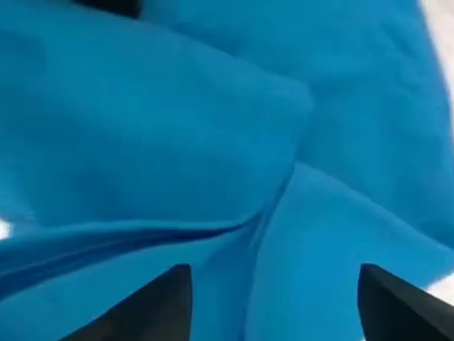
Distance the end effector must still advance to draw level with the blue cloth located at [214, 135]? ~2.5 in
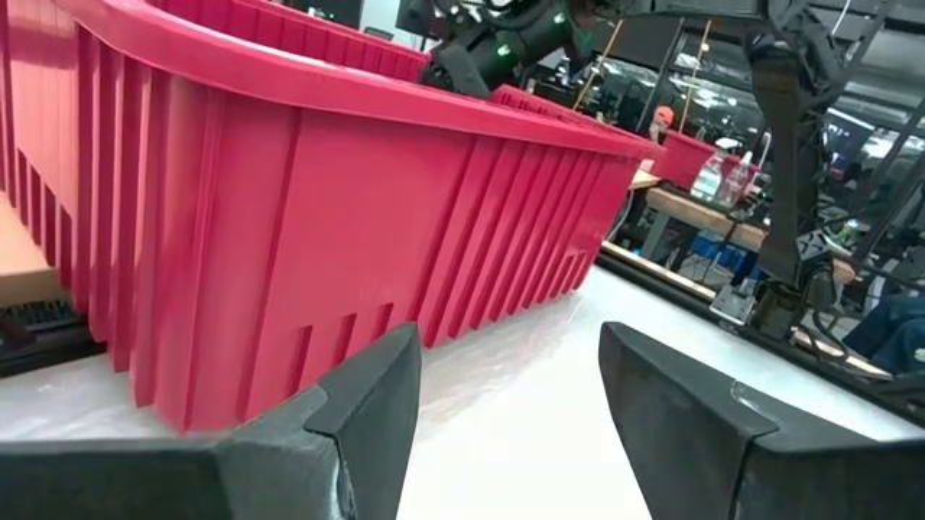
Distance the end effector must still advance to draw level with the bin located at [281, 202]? ~4.0 in
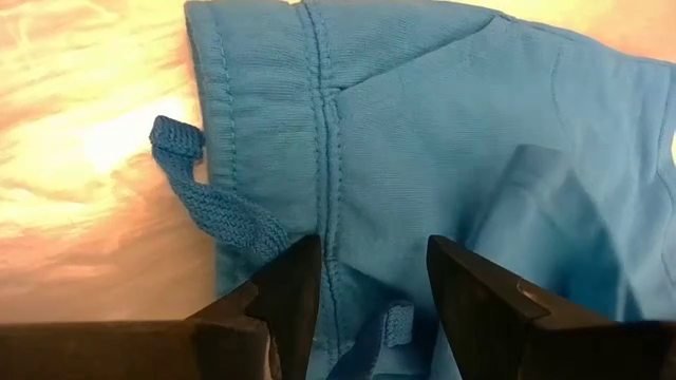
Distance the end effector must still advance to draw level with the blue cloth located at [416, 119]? ~1.5 in
